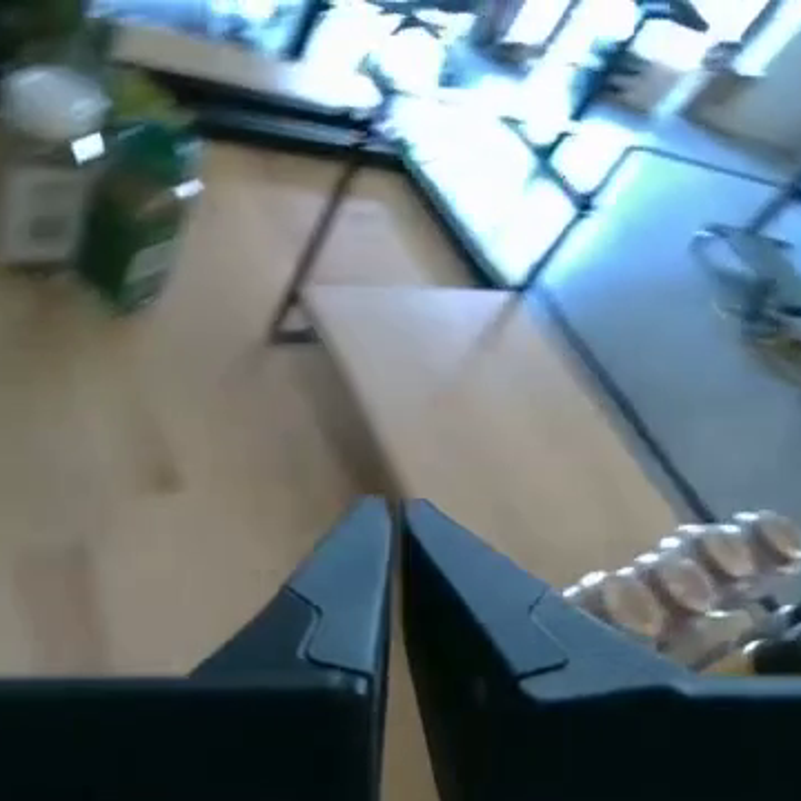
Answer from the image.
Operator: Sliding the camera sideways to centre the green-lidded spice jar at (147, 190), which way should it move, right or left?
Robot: left
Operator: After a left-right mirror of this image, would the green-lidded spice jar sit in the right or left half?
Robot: right
